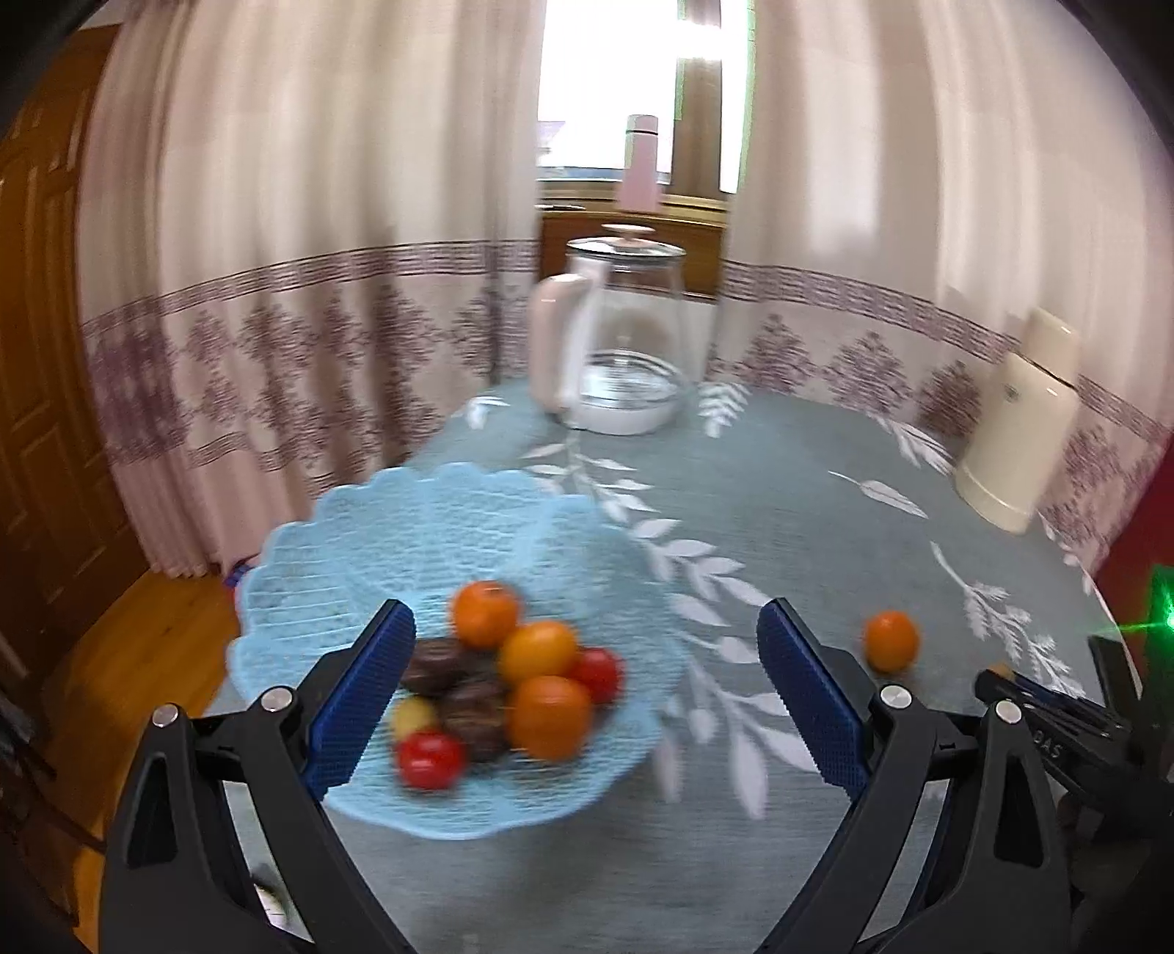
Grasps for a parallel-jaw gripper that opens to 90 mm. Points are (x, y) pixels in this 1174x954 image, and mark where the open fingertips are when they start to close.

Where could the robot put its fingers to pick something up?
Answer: [[853, 620], [919, 678]]

